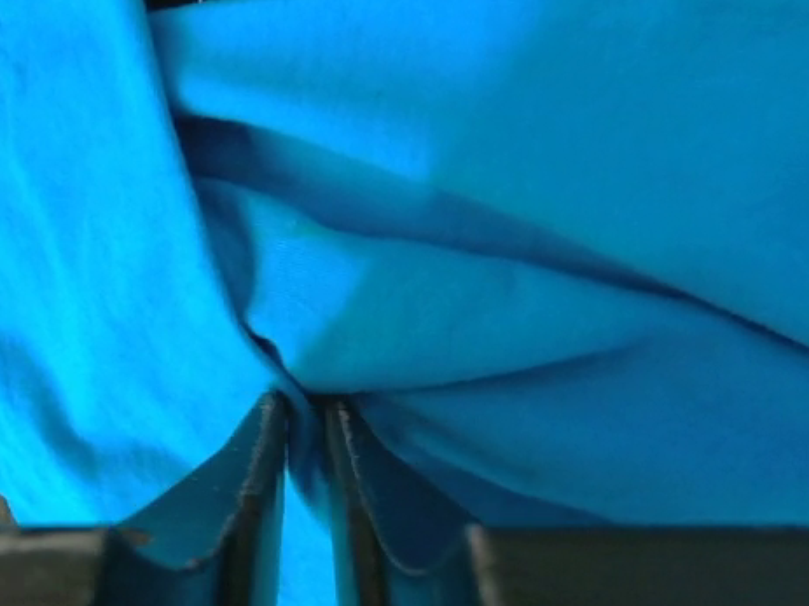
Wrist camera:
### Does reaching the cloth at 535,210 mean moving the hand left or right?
Right

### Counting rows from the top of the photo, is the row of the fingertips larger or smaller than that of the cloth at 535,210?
Larger

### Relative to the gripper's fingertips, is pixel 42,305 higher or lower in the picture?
Higher

